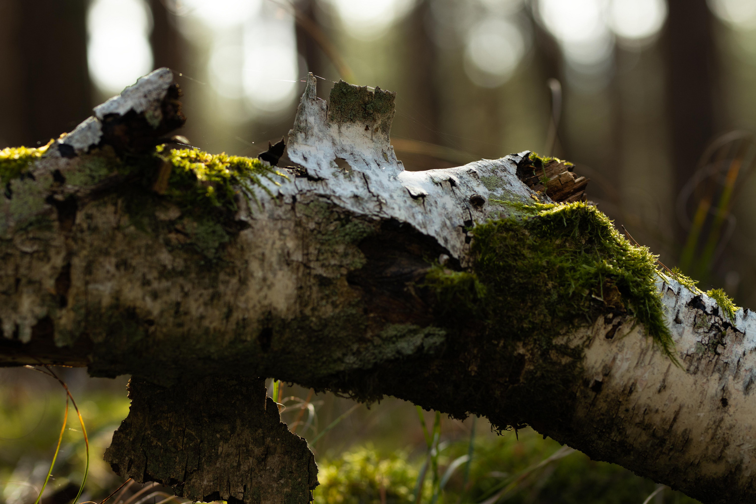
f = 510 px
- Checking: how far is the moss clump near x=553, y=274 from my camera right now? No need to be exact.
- Looks like 238 mm.
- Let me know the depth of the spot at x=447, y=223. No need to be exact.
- About 242 mm from the camera.
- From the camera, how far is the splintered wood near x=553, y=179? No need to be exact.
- Roughly 288 mm.
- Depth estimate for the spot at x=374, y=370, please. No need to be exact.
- I'd estimate 228 mm.
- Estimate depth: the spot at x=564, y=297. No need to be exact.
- 234 mm.
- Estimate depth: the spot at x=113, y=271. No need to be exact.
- I'd estimate 199 mm.
